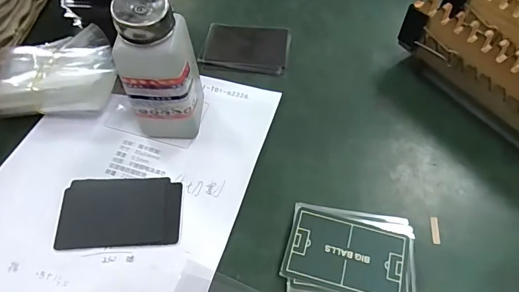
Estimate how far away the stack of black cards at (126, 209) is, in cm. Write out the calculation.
Edges: (59, 216), (181, 213)
Real span ≈ 10.0 cm
Span in pixels = √((181 − 59)² + (216 − 213)²) = 122 px
Focal length ≈ 400 px
Distance from the camera = focal length × real span / span in pixels = 400 × 10.0 / 122 = 32.8 cm
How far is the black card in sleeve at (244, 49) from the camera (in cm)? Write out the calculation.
Edges: (205, 41), (288, 52)
Real span ≈ 8.9 cm
Span in pixels = √((288 − 205)² + (52 − 41)²) = 84 px
Distance from the camera = focal length × real span / span in pixels = 400 × 8.9 / 84 = 42.4 cm
